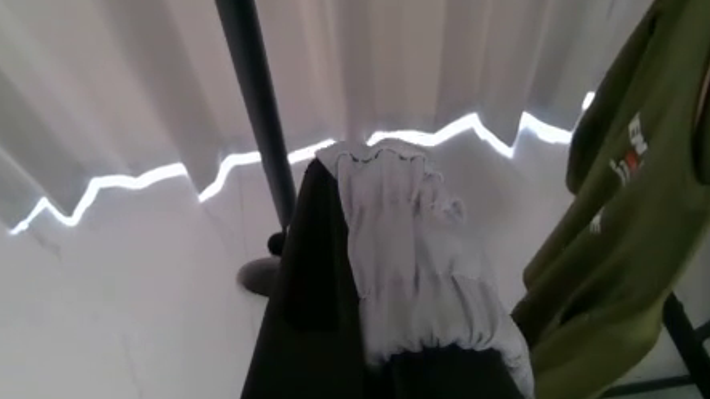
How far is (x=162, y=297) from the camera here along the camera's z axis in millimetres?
1209

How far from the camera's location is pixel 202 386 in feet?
3.625

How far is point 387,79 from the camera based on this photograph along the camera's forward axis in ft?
4.041

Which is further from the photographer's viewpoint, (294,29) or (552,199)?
(552,199)

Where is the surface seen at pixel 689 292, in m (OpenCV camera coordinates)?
(0.710, 0.197, 1.185)

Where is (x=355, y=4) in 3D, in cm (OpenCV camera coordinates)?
(0.0, -38.0, 100.8)

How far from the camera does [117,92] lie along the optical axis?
3.552 feet

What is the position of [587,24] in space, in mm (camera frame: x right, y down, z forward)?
(485, -368, 1130)

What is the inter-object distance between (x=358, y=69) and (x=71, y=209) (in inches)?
32.68

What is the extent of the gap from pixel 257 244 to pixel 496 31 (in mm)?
727

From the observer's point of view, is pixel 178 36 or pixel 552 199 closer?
pixel 178 36

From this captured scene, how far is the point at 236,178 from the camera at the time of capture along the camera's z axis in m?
1.365

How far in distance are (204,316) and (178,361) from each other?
111 millimetres

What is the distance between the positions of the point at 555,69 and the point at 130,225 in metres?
1.107

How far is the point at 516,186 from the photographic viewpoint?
52.23 inches

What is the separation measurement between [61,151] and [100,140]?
0.100 m

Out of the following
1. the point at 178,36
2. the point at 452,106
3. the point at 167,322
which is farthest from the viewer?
the point at 452,106

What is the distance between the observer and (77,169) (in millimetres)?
1270

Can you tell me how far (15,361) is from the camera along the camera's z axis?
1140mm

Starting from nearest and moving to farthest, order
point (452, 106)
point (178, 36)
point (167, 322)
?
point (178, 36) < point (167, 322) < point (452, 106)

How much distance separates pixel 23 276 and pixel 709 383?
1.525 meters

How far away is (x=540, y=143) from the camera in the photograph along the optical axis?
4.528ft

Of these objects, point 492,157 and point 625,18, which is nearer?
point 625,18
